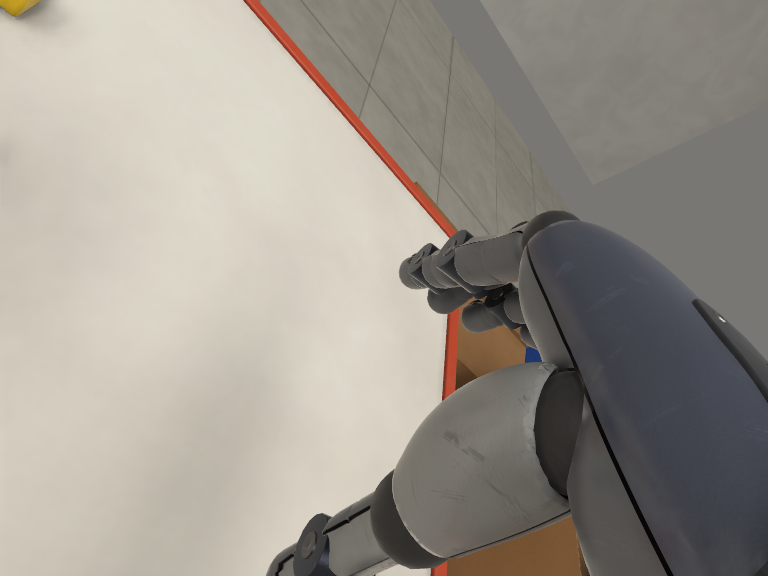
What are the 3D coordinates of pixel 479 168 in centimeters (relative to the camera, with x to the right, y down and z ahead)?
(61.0, -76.4, 350.5)

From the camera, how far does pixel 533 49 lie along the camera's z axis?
18.766 ft

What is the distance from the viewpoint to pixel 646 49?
5.577m

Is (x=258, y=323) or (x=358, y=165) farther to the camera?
(x=358, y=165)

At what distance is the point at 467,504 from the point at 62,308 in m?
0.282

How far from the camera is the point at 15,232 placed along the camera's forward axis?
0.299m

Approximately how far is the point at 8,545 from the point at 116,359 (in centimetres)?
10.4

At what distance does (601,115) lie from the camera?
6141 millimetres

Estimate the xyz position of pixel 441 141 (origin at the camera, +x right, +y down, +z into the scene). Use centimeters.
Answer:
(32.9, -83.8, 313.7)

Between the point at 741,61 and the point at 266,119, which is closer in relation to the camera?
the point at 266,119

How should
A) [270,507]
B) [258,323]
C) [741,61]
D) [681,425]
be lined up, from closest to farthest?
[681,425]
[270,507]
[258,323]
[741,61]

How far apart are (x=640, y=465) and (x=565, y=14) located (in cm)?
627.3

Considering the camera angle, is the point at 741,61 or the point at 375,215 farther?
the point at 741,61

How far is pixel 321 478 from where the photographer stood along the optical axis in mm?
411

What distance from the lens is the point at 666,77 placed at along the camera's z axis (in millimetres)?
5752

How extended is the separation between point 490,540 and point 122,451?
10.22 inches

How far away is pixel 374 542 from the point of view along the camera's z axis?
126mm

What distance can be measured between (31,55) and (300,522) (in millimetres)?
352

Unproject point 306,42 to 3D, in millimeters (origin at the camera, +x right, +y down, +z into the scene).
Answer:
(-324, -1027, 2294)

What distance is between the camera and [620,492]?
3.01 inches

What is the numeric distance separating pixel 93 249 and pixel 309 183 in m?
0.244

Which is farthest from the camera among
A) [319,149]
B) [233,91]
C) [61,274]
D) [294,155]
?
[319,149]

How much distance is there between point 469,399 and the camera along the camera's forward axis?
10.4 centimetres
